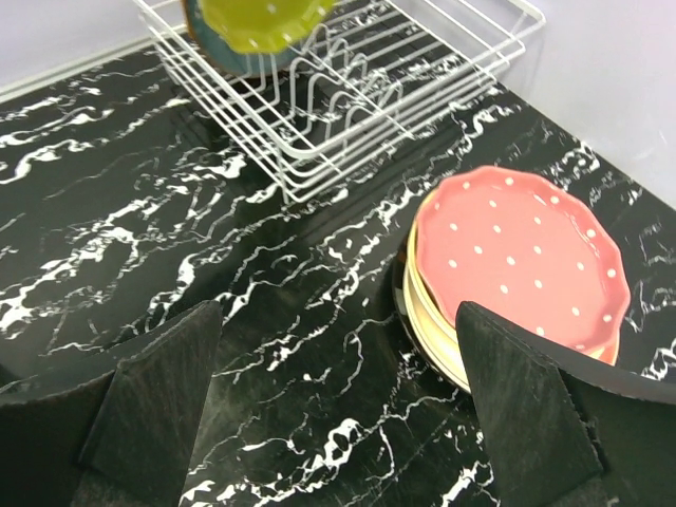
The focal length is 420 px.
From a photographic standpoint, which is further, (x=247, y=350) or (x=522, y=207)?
(x=522, y=207)

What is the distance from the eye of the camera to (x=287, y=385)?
0.372 metres

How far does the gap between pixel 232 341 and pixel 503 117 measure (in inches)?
18.71

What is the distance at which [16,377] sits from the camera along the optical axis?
34.5cm

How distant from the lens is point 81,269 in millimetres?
397

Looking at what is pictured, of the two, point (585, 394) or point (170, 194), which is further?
point (170, 194)

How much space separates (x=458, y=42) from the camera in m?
0.622

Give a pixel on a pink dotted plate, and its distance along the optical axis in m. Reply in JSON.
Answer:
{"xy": [519, 254], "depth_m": 0.382}

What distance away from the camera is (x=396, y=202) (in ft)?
1.597

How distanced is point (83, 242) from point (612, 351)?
51.6 centimetres

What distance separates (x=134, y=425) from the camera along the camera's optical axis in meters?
0.088

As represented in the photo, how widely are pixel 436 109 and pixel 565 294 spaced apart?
32.1 centimetres

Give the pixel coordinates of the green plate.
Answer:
(260, 22)

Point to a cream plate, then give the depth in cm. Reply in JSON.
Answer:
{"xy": [435, 330], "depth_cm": 34.7}

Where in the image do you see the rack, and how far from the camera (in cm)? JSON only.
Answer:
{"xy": [350, 95], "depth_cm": 55.7}

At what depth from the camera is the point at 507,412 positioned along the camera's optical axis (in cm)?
10.5

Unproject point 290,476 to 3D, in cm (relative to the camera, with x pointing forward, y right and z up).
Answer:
(33.8, -4.2, -18.0)

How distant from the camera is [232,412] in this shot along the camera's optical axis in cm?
35.5

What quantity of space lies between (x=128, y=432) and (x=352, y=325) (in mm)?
327

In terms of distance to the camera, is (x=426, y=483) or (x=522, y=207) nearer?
(x=426, y=483)

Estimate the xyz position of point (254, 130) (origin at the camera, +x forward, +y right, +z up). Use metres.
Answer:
(0.499, -0.106, 0.154)
